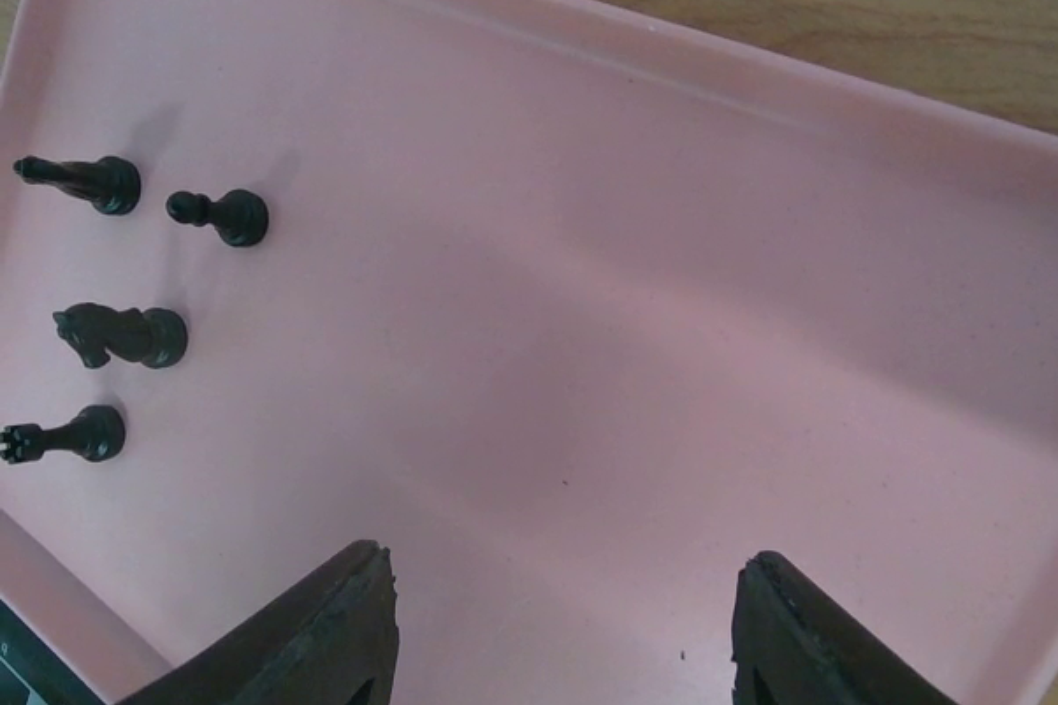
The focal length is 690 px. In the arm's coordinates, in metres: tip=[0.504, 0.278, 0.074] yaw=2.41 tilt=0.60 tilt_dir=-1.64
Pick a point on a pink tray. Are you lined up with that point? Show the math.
Pink tray: pixel (703, 273)
Spot straight below the gripper: (671, 505)
Gap right in the image ≈ 0.006 m
Gap up in the image ≈ 0.049 m
Image right, in the arm's axes = (cos(yaw), sin(yaw)) = (cos(2.41), sin(2.41)) = (-0.744, 0.668)
Image up, in the arm's axes = (-sin(yaw), cos(yaw)) = (-0.668, -0.744)
Move = gap right * image right + gap up * image up = 0.006 * (-0.744, 0.668) + 0.049 * (-0.668, -0.744) = (-0.037, -0.032) m
New position = tip + move = (0.504, 0.278) + (-0.037, -0.032) = (0.467, 0.246) m
Distance to move = sqrt((-0.037)^2 + (-0.032)^2) = 0.049 m
Lined up (within 0.02 m)? 0.049 >= 0.02, so no
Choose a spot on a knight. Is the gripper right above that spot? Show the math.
Knight: pixel (123, 338)
Spot straight below the gripper: (671, 505)
Gap right in the image ≈ -0.148 m
Gap up in the image ≈ 0.034 m
Image right, in the arm's axes = (cos(yaw), sin(yaw)) = (cos(2.41), sin(2.41)) = (-0.744, 0.668)
Image up, in the arm's axes = (-sin(yaw), cos(yaw)) = (-0.668, -0.744)
Move = gap right * image right + gap up * image up = -0.148 * (-0.744, 0.668) + 0.034 * (-0.668, -0.744) = (0.087, -0.124) m
New position = tip + move = (0.504, 0.278) + (0.087, -0.124) = (0.591, 0.154) m
Distance to move = sqrt(0.087^2 + (-0.124)^2) = 0.151 m
Lined up (within 0.02 m)? 0.151 >= 0.02, so no
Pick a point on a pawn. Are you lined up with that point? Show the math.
Pawn: pixel (220, 215)
Spot straight below the gripper: (671, 505)
Gap right in the image ≈ -0.116 m
Gap up in the image ≈ 0.066 m
Image right, in the arm's axes = (cos(yaw), sin(yaw)) = (cos(2.41), sin(2.41)) = (-0.744, 0.668)
Image up, in the arm's axes = (-sin(yaw), cos(yaw)) = (-0.668, -0.744)
Move = gap right * image right + gap up * image up = -0.116 * (-0.744, 0.668) + 0.066 * (-0.668, -0.744) = (0.042, -0.127) m
New position = tip + move = (0.504, 0.278) + (0.042, -0.127) = (0.546, 0.151) m
Distance to move = sqrt(0.042^2 + (-0.127)^2) = 0.134 m
Lined up (within 0.02 m)? 0.134 >= 0.02, so no
